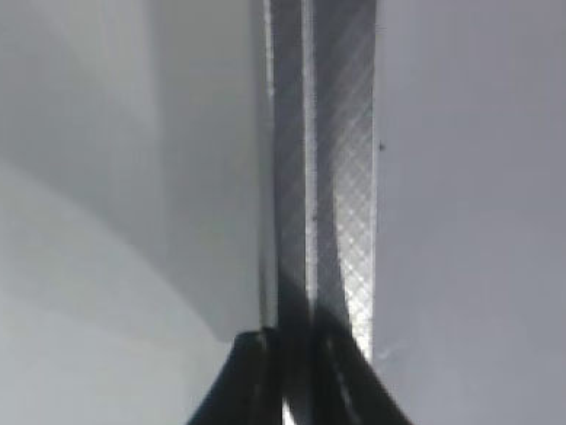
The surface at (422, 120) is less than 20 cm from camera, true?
Yes.

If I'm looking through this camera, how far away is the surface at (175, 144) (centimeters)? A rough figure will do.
13 cm.

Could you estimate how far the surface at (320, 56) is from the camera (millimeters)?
118 mm.

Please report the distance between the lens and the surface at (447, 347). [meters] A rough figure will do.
0.14 m.

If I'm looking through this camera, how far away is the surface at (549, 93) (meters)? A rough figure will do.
0.13 m.

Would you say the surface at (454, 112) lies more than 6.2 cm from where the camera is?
Yes.

